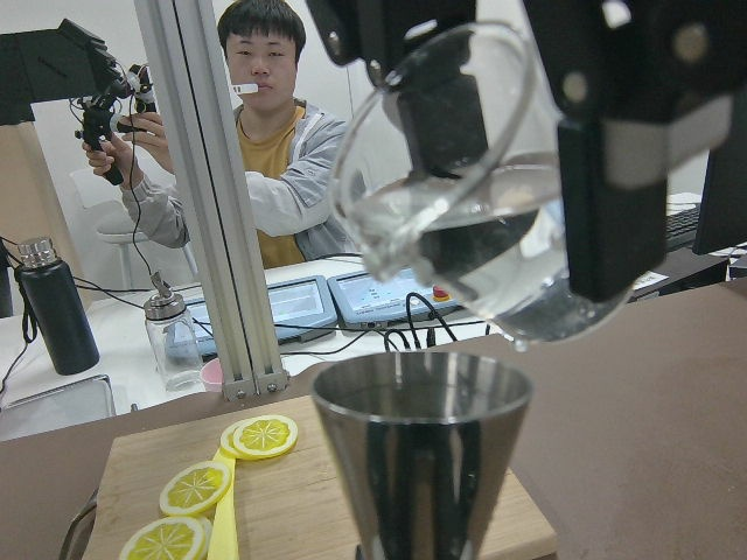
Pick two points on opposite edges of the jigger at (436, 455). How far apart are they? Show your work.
Actual size ≈ 4.8 cm
Endpoints: (332, 455), (511, 455)
Apparent size = 511 - 332 = 179 px
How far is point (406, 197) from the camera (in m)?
0.136
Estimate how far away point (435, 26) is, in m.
0.145
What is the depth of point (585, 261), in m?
0.117
